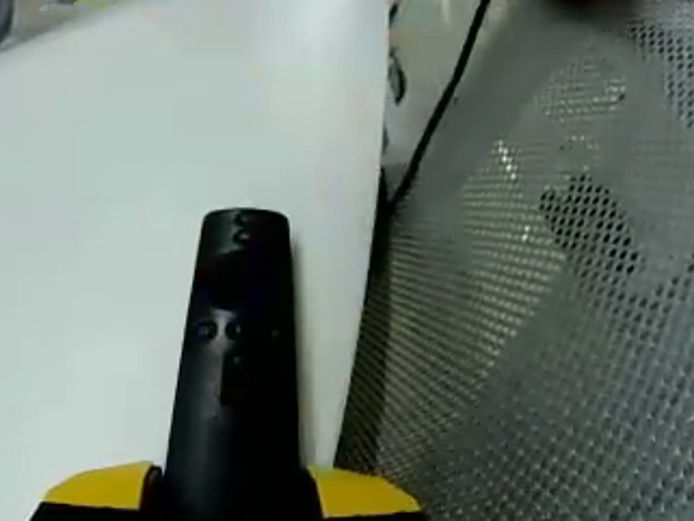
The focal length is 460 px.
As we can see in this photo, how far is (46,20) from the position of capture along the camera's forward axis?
0.437m

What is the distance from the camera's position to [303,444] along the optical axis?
4.78 inches

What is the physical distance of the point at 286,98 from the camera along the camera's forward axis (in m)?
0.311

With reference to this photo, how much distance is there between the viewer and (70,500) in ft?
0.242

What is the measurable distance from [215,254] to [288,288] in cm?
2.7

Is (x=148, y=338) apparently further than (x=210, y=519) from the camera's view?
Yes

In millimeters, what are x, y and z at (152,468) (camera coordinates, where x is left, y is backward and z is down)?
(44, -95, 51)

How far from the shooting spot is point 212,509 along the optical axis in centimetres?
9.4

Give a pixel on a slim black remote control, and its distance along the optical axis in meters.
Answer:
(228, 396), 0.114 meters

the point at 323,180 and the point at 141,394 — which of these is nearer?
the point at 141,394

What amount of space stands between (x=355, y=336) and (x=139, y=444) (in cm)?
8.4

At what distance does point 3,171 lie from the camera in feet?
0.686

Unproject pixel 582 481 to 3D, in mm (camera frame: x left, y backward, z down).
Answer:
(-65, -98, 56)

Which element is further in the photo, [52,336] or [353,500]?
[52,336]

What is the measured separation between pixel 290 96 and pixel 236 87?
42mm

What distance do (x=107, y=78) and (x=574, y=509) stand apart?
0.395m

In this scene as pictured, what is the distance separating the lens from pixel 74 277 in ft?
0.542

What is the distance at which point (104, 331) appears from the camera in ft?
0.492
